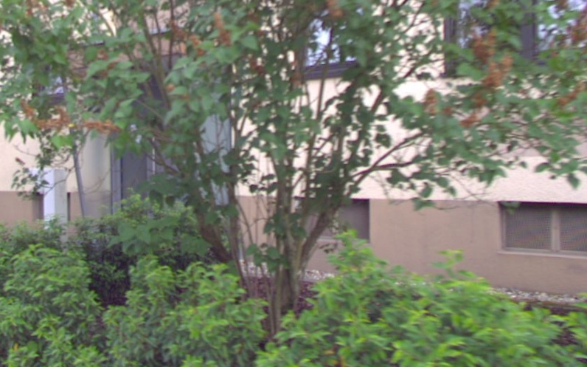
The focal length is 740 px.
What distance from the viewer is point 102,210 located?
670 centimetres

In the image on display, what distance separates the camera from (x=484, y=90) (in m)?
3.66

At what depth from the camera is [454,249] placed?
7579 mm

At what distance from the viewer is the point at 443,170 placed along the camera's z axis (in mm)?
3342

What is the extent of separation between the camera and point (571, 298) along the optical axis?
22.9ft

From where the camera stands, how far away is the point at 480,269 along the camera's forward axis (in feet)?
24.6

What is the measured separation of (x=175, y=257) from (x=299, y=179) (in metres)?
3.45

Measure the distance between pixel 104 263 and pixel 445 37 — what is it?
14.0ft

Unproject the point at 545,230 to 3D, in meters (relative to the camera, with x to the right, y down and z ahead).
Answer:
(2.26, 0.40, 7.25)

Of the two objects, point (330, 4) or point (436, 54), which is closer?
point (330, 4)

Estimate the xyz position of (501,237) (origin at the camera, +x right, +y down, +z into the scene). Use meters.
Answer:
(1.91, 0.49, 7.40)

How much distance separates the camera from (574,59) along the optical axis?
12.8 feet

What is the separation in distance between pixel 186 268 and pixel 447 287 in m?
2.55

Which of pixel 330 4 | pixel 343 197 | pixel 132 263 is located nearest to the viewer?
pixel 330 4

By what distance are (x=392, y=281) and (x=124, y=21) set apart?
190 inches

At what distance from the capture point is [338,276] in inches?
323

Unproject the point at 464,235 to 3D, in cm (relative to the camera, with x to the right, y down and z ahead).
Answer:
(162, 49, 755)

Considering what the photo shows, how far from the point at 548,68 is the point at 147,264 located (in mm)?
3875

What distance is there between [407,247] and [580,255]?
5.14 feet

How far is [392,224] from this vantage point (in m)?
7.93

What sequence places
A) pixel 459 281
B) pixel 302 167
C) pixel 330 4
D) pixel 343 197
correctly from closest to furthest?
pixel 330 4 < pixel 302 167 < pixel 343 197 < pixel 459 281

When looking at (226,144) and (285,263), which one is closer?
(226,144)

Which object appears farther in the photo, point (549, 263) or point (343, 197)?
point (549, 263)
